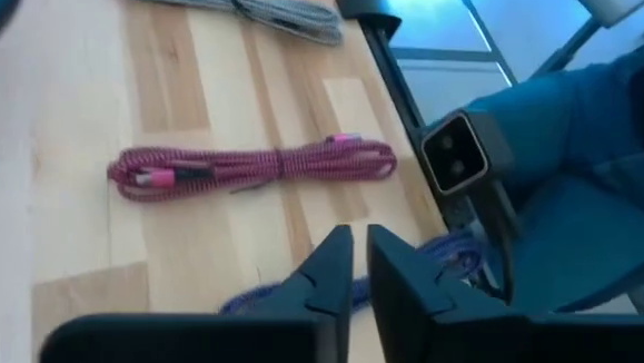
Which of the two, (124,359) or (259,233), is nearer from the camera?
(124,359)

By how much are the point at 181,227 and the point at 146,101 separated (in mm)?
82

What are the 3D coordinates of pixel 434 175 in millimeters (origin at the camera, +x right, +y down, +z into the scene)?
(78, -4, 247)

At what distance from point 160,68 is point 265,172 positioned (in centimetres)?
9.9

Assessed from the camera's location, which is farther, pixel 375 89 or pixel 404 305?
pixel 375 89

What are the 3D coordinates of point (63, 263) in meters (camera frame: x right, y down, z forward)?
(-0.121, 0.038, 0.169)

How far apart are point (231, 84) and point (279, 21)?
0.072 m

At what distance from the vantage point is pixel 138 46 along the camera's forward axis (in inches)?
9.14

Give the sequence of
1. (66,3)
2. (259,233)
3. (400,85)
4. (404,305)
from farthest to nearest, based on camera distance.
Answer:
(400,85), (66,3), (259,233), (404,305)

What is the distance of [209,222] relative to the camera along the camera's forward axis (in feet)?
0.651

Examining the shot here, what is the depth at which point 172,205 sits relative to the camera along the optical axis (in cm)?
19.6

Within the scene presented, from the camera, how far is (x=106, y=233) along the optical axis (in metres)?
0.180

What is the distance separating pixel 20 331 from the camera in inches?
6.06

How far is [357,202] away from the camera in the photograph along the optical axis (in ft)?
0.766

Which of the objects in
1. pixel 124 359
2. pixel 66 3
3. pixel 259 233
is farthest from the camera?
pixel 66 3

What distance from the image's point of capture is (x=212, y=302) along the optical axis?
182 mm

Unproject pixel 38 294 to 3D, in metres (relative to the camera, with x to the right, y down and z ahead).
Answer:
(-0.126, 0.050, 0.161)

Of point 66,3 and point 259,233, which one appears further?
point 66,3

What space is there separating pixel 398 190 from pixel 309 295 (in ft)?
0.630

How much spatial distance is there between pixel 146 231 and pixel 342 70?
180 millimetres

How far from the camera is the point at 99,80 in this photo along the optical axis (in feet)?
0.700

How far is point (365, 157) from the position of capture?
0.238m

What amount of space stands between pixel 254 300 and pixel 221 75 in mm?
148
